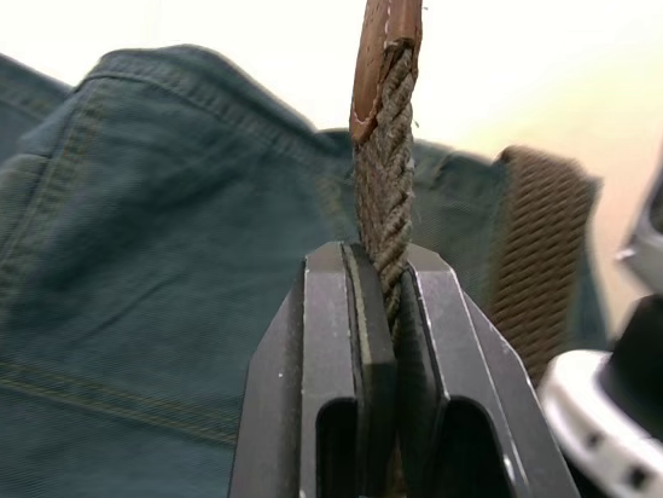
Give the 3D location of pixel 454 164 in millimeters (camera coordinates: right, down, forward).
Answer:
(67, -46, 261)

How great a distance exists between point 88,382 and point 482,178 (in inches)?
8.63

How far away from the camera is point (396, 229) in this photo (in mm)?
75

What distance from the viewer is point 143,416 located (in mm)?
213

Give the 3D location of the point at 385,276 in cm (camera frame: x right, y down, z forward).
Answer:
(0.8, 0.4, 7.5)

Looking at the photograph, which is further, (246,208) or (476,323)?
(246,208)

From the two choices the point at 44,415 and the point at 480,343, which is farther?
the point at 44,415

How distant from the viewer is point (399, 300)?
0.074 m

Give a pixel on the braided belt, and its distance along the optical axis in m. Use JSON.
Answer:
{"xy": [385, 171], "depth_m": 0.077}

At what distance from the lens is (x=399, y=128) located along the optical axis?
0.076m

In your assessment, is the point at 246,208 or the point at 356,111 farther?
the point at 246,208

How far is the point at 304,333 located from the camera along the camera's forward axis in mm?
64

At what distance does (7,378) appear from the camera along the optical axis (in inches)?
8.35

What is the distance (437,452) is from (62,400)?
0.206 metres

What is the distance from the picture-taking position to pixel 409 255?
3.10 inches

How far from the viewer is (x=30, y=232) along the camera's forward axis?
0.740ft

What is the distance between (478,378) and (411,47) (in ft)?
0.171

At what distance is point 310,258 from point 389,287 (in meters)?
0.014
